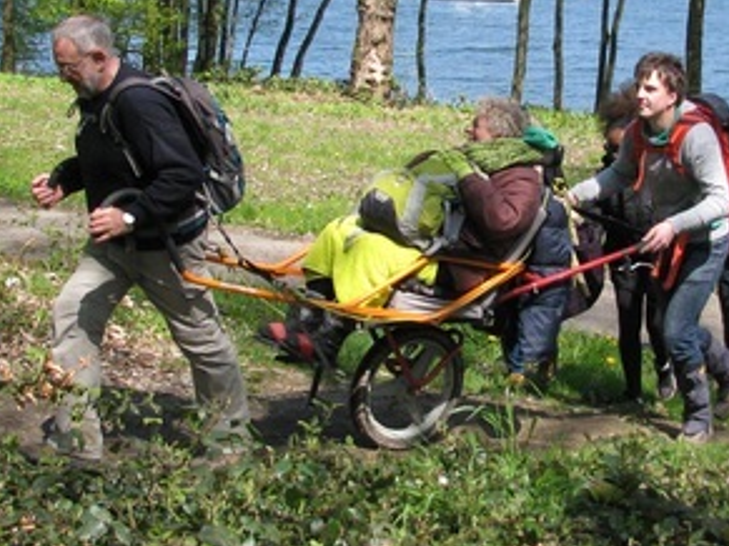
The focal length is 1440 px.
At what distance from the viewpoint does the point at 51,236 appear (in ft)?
31.7

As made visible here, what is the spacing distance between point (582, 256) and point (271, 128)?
8296 mm

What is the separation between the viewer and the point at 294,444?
5.48 metres

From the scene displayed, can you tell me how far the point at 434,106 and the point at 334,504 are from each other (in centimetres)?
1695

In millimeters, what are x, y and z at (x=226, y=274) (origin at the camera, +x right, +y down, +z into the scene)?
(-919, 2, 9874)

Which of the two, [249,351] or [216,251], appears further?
[249,351]

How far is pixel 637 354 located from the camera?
7.75 meters

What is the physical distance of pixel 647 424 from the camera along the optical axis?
7404 millimetres

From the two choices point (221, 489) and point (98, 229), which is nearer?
point (221, 489)

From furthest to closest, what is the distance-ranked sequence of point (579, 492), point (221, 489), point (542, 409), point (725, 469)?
point (542, 409)
point (725, 469)
point (579, 492)
point (221, 489)

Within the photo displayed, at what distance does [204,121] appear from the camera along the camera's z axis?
19.0 ft

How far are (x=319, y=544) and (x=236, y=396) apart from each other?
2088mm

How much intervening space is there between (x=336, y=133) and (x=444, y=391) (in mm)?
9510

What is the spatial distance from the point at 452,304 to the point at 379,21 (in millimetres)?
14307

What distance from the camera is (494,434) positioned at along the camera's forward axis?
23.3ft

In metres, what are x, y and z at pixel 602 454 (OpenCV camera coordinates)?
(0.92, 0.70, 5.54)

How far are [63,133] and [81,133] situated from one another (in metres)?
8.72

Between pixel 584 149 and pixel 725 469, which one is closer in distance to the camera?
pixel 725 469

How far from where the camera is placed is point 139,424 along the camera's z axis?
6.90m

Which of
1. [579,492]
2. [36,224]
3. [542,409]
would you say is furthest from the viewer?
[36,224]

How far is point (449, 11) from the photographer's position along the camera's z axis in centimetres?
7215

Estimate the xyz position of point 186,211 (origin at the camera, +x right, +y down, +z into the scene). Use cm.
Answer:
(-70, -25, 578)

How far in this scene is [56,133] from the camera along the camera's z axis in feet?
47.0
